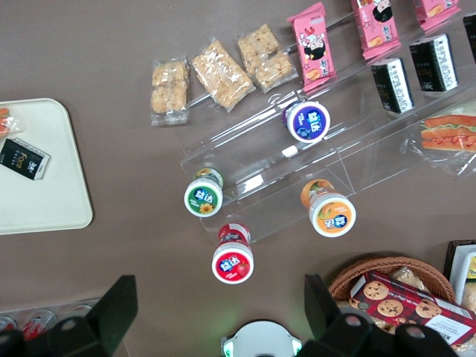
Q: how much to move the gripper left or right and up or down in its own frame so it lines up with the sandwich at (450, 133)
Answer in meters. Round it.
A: right 0.28 meters / up 0.08 meters
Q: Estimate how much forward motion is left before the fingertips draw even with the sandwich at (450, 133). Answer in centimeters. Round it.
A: 23 centimeters
